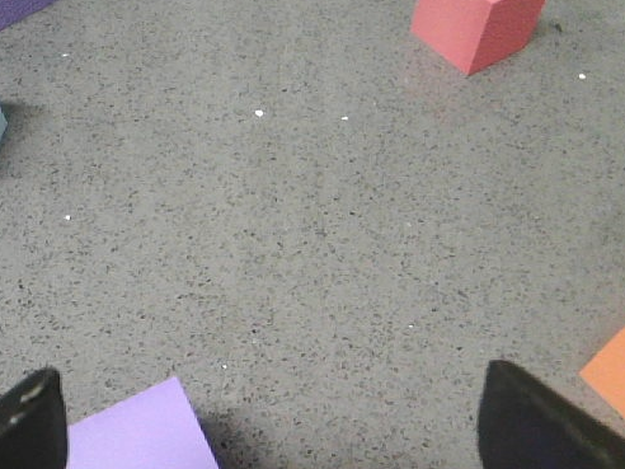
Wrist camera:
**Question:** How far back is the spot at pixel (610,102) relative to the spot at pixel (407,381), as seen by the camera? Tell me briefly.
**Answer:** 13.3 centimetres.

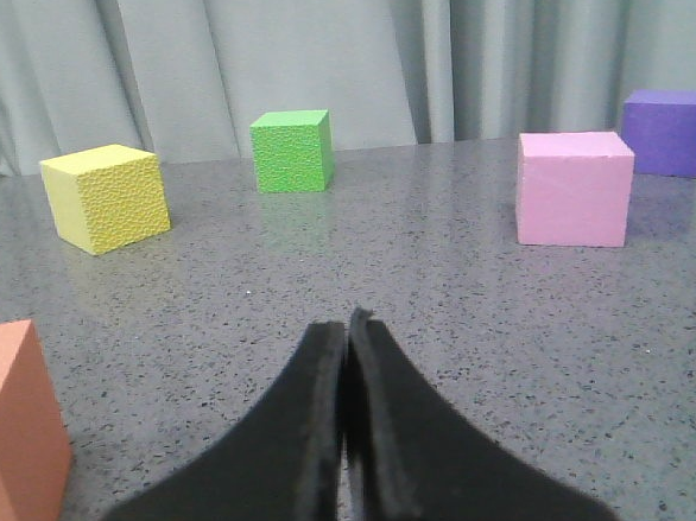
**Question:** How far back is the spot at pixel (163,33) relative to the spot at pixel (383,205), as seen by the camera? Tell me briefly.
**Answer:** 10.3 centimetres.

